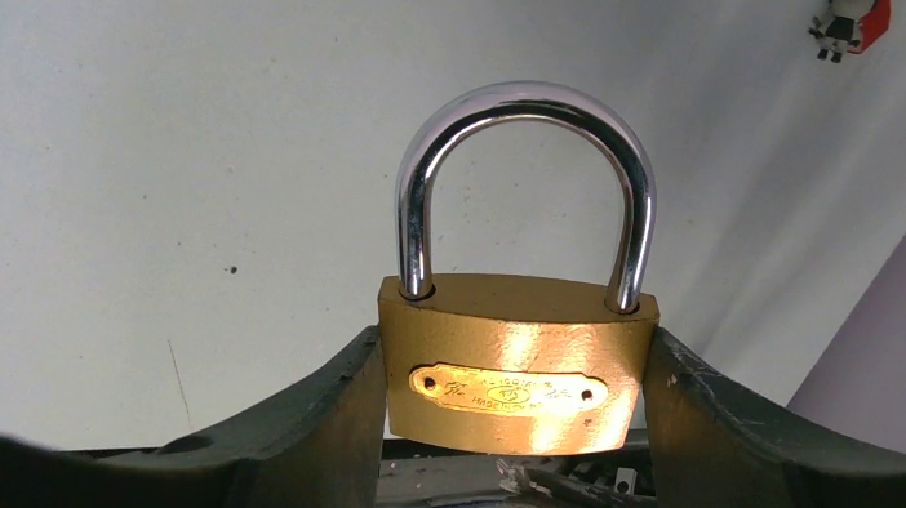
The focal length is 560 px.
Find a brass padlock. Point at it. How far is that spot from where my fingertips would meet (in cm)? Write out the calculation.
Where the fingertips would meet: pixel (524, 343), depth ≈ 14.9 cm
Brass padlock: pixel (516, 350), depth ≈ 13.1 cm
Ahead = object depth − fingertip depth = 13.1 − 14.9 = -1.8 cm
Right of the fingertips ≈ -0.2 cm
Down from the fingertips ≈ -0.1 cm
Distance = √(ahead² + right² + down²) = √((-1.8)² + (-0.2)² + (-0.1)²) = 1.8 cm
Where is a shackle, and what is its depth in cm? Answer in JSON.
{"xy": [520, 101], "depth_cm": 10.6}
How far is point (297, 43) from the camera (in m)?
0.244
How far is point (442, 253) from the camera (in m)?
0.338
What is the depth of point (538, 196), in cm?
35.2
